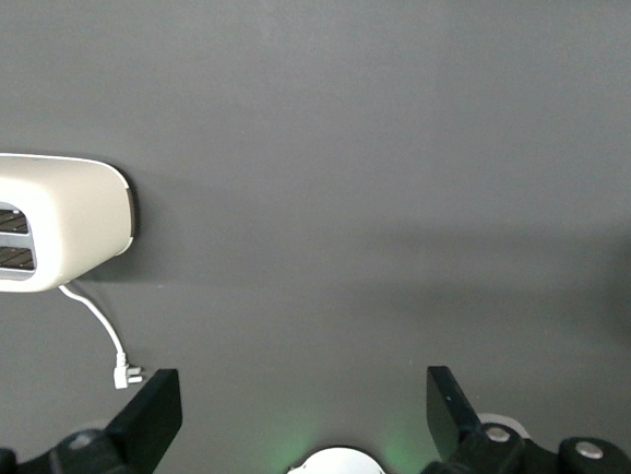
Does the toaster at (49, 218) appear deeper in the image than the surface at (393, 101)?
no
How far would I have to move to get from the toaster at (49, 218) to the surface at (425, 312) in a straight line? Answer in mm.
480
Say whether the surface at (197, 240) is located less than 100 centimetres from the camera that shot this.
yes
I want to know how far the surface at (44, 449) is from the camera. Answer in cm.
76.8
